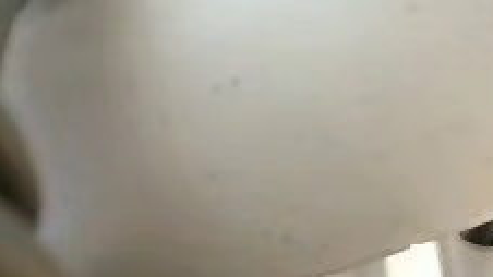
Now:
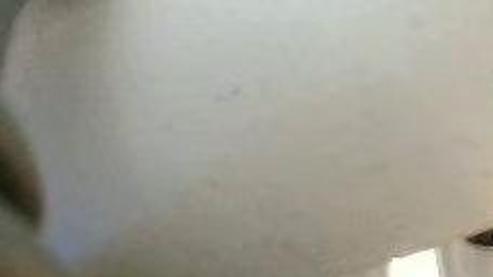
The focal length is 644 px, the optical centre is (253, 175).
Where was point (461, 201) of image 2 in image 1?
moved
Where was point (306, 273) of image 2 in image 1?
moved
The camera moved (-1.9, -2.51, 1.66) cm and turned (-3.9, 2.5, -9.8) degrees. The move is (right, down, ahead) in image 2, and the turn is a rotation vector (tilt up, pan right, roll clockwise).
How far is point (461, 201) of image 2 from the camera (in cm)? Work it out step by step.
Same point in image 1: it moved, so can't triangulate
Depth by eye ≈ 7.9 cm
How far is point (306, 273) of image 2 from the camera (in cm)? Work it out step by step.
Same point in image 1: it moved, so can't triangulate
Depth by eye ≈ 8.4 cm
